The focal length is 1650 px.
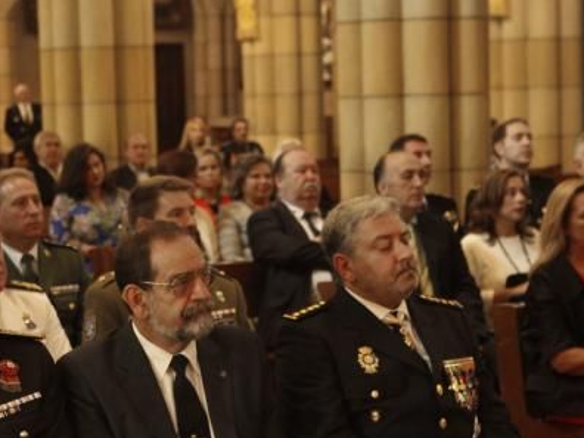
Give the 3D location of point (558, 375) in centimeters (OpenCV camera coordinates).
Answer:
(94, 55, 591)

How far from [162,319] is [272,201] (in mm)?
4405

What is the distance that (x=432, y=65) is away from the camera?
8.94m

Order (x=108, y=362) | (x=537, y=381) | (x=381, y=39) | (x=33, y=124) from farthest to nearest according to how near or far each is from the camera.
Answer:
(x=33, y=124) > (x=381, y=39) > (x=537, y=381) > (x=108, y=362)

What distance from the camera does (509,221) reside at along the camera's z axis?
7.55m

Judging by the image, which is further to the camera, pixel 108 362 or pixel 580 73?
pixel 580 73

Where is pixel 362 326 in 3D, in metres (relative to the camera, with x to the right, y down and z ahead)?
(0.19, 0.29, 4.53)

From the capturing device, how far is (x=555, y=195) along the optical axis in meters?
6.02

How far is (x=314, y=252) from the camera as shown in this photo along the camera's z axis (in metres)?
6.95

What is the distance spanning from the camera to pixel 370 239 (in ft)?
15.0

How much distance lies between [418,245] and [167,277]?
294cm

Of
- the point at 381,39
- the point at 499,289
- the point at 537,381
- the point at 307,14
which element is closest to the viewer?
the point at 537,381

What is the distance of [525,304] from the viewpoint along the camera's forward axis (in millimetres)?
6000

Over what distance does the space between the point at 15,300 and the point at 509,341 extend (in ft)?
5.92

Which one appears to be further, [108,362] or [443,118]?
[443,118]

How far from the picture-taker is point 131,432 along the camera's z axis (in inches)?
157

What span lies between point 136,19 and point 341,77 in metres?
4.68

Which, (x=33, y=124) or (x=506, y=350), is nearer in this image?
(x=506, y=350)

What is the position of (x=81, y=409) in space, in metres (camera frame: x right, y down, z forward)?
(-0.52, 0.47, 4.02)

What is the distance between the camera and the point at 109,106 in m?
13.5

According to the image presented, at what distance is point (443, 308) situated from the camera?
15.5 feet

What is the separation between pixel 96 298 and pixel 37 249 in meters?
1.08

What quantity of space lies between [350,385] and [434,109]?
4.69 meters
